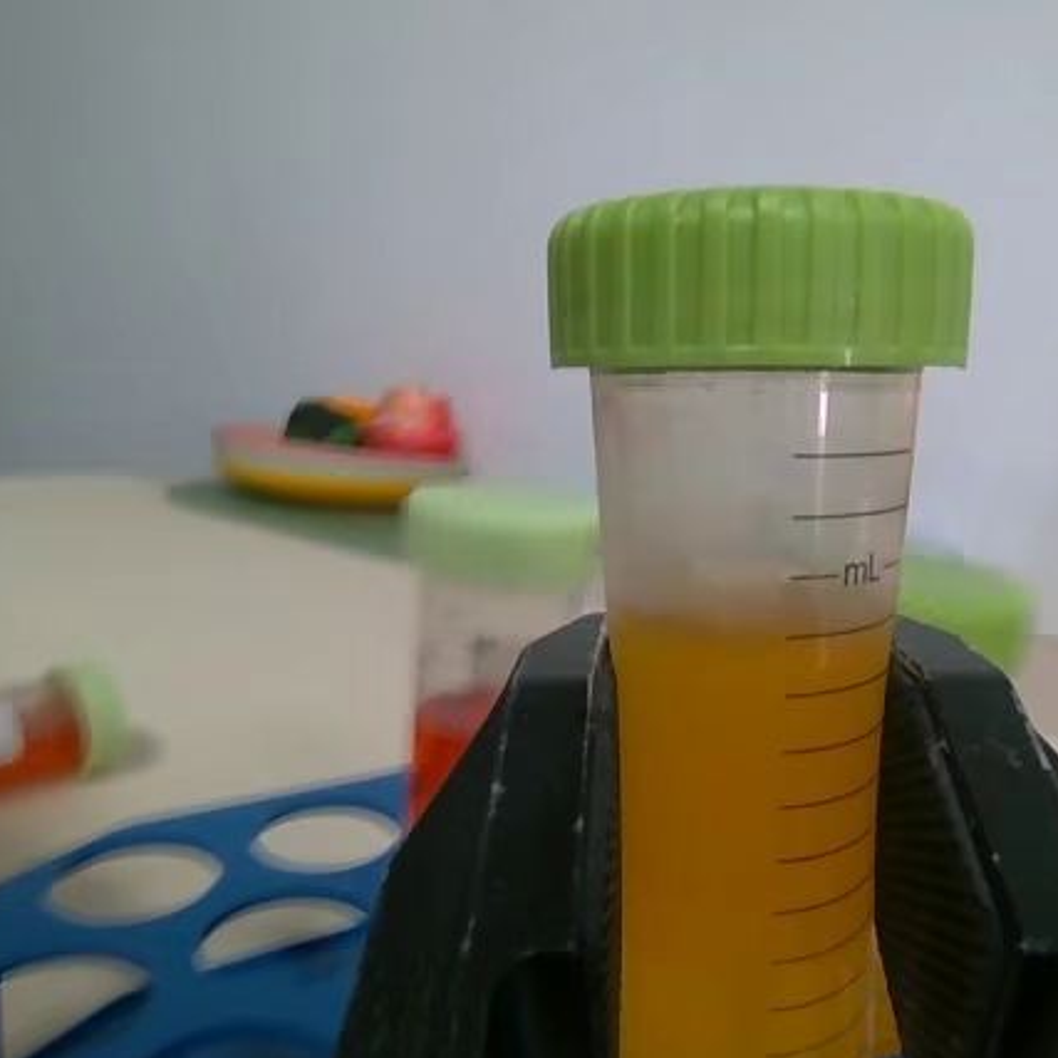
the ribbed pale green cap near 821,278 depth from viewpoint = 7 centimetres
